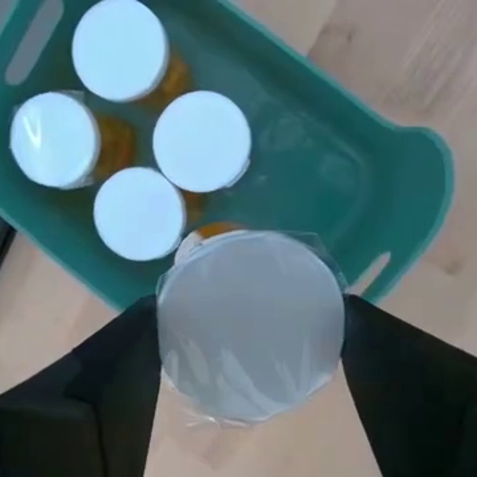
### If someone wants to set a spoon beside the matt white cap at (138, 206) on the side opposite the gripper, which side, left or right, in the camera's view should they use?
Left.

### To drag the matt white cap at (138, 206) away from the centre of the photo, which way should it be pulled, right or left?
Left.

